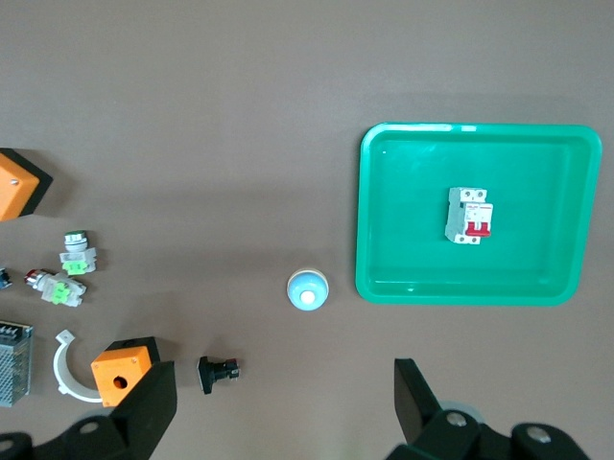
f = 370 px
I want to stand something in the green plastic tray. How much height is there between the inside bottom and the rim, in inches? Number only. 1.0
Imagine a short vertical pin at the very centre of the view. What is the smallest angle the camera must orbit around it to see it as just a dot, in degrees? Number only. 12
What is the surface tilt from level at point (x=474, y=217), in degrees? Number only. 16
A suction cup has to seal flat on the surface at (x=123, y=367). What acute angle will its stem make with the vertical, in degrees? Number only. 3
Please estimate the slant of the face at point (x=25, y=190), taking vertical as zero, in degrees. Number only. 1
